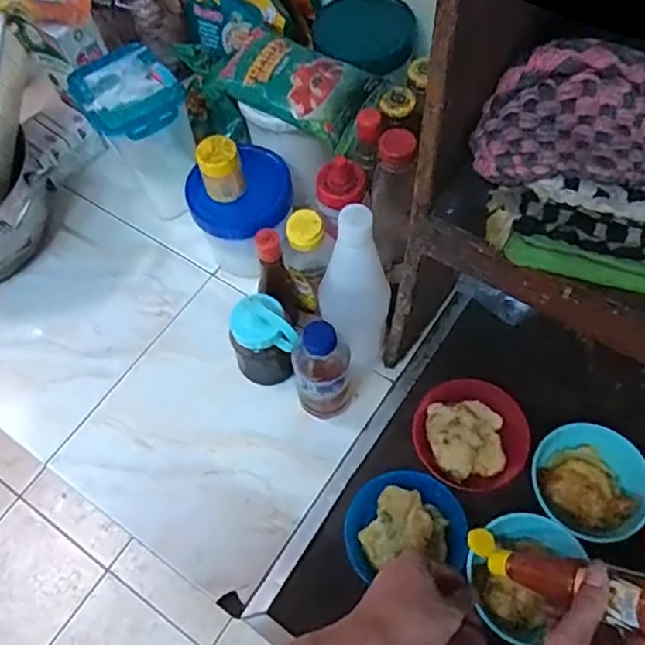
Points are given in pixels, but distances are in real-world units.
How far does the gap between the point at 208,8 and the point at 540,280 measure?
1.991 feet

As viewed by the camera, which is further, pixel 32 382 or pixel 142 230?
pixel 142 230

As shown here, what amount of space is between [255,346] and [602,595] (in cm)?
37.3

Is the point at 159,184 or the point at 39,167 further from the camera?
the point at 159,184

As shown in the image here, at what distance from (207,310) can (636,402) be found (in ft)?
1.72

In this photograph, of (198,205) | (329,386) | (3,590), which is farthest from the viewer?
(3,590)

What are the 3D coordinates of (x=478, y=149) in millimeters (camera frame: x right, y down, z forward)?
(99, -110, 375)

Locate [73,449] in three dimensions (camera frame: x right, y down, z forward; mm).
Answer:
(-289, 147, 683)

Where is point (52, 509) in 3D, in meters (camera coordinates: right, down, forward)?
(-0.648, 0.448, 1.414)

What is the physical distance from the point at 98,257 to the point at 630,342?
65.8 centimetres

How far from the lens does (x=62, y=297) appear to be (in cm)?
78.3

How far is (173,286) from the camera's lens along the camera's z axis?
76.4cm

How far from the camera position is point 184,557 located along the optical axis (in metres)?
0.61

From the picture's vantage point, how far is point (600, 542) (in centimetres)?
55.7

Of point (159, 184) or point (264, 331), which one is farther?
point (159, 184)

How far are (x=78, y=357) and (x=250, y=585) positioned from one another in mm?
339

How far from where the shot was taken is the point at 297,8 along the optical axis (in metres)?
0.81

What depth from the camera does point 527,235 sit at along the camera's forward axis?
0.38 meters

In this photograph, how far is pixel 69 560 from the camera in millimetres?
1374

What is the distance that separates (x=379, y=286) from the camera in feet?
1.87

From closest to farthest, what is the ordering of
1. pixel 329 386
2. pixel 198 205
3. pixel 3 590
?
pixel 329 386
pixel 198 205
pixel 3 590

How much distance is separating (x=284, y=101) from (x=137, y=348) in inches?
13.37

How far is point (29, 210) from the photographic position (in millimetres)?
723
